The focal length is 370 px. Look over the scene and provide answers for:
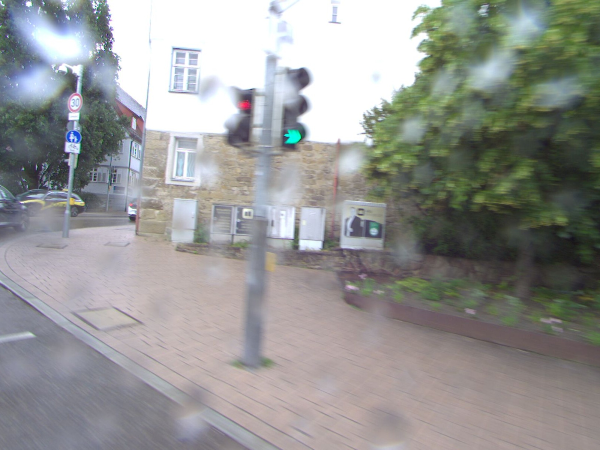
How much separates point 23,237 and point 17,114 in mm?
20053

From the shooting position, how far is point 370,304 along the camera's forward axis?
6362 millimetres

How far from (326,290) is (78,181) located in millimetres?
29217

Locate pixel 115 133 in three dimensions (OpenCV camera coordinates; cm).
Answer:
(-1523, -729, 3130)

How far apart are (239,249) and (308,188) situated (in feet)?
12.0

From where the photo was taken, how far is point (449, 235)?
35.8ft

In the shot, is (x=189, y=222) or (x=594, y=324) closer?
(x=594, y=324)

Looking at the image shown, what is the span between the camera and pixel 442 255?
11159mm

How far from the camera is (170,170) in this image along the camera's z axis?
13.4 meters

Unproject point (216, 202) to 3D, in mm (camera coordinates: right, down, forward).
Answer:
(-2977, -782, 13420)

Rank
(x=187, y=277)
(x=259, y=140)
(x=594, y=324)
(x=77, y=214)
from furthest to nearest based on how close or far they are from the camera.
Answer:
1. (x=77, y=214)
2. (x=187, y=277)
3. (x=594, y=324)
4. (x=259, y=140)

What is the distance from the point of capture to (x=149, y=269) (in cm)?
808

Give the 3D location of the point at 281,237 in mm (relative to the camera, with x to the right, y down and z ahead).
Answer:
(-636, 399, 12531)

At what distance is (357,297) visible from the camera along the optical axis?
6.56 meters

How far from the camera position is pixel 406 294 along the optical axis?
7.13m

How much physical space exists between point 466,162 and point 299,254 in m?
5.71

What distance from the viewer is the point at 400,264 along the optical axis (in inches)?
437

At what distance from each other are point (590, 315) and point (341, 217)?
8.41 meters

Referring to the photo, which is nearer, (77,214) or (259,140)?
(259,140)

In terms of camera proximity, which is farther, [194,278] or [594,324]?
[194,278]

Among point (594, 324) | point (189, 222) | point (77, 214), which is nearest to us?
point (594, 324)

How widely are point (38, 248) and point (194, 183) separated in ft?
17.8

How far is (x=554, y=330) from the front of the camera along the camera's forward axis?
489 cm
